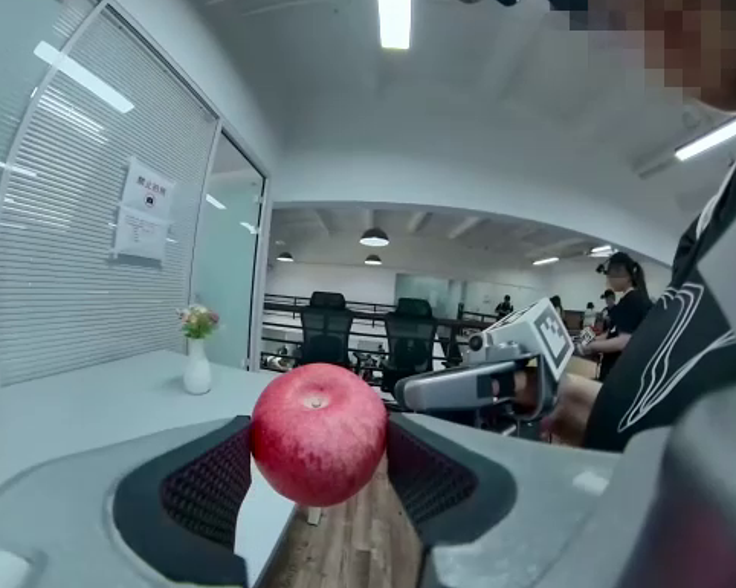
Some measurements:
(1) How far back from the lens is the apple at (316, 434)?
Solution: 0.077m
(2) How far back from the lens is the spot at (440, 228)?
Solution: 4.444m
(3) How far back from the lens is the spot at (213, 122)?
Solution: 1.208m
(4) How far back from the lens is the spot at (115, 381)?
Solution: 0.508m
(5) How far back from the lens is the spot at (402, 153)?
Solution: 2.416m
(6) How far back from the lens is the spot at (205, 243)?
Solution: 1.421m
